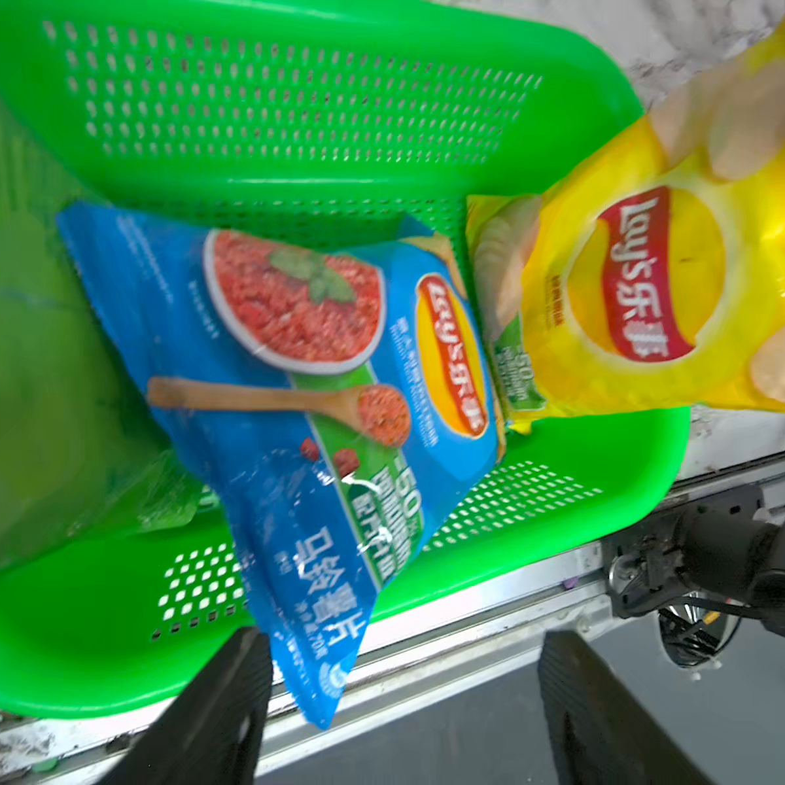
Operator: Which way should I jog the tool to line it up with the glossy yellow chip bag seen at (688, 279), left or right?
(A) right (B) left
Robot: A
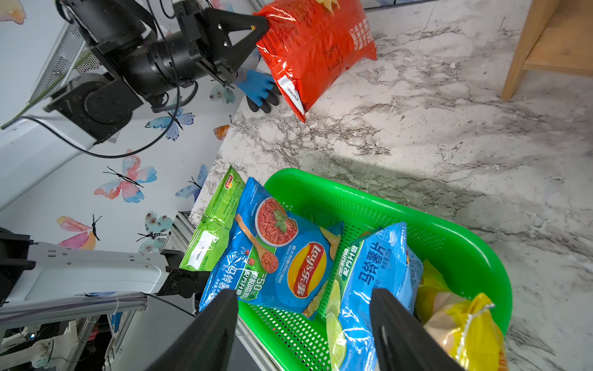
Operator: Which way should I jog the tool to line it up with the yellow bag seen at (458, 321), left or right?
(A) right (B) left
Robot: A
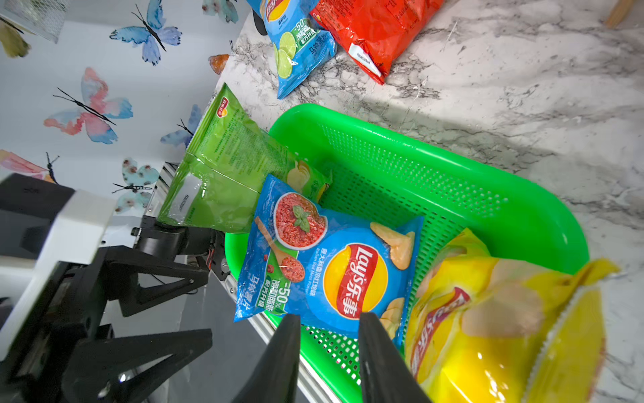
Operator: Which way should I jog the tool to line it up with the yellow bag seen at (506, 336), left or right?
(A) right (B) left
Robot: A
